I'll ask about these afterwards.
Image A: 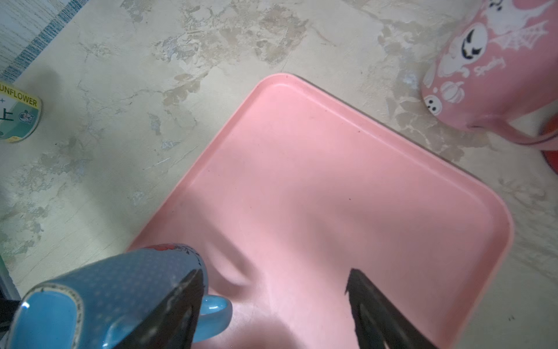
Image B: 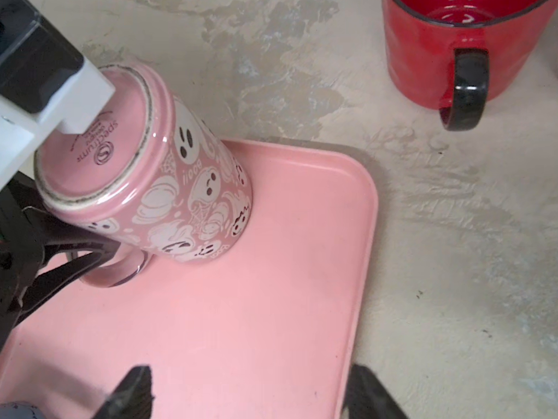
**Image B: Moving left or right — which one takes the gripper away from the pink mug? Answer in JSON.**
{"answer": "right"}

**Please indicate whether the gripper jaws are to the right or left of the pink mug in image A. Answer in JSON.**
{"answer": "left"}

